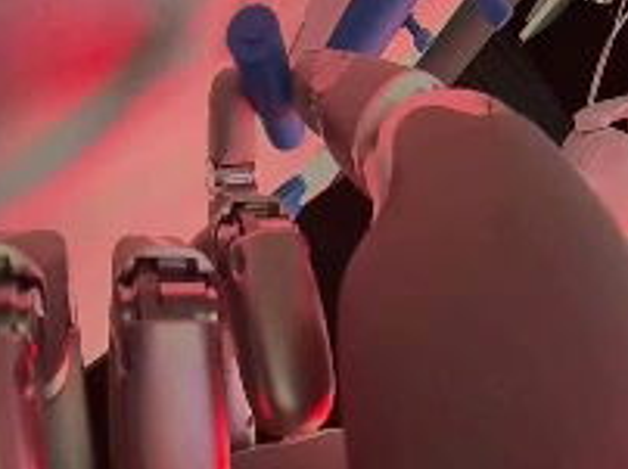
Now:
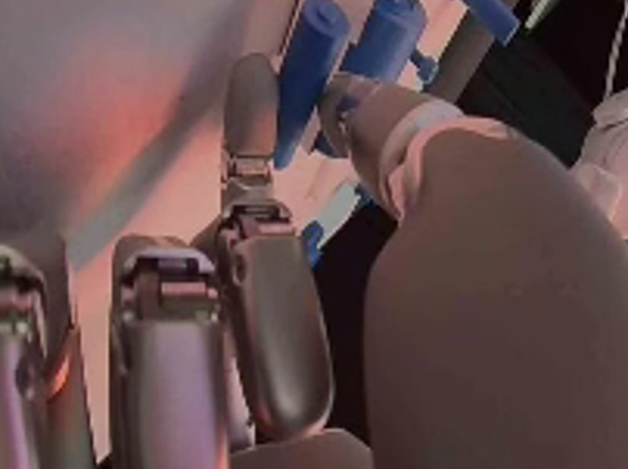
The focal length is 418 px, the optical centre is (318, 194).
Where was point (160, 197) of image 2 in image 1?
[167, 98]
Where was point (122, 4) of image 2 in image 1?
out of view
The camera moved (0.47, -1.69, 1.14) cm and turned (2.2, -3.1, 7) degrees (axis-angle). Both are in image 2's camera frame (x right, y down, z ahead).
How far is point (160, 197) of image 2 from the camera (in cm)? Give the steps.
Same point in image 1: (167, 98)
Lens distortion: too large to triangulate
Depth ≈ 14.1 cm
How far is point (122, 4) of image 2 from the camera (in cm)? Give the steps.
Same point in image 1: out of view, so can't triangulate
Depth ≈ 8.0 cm
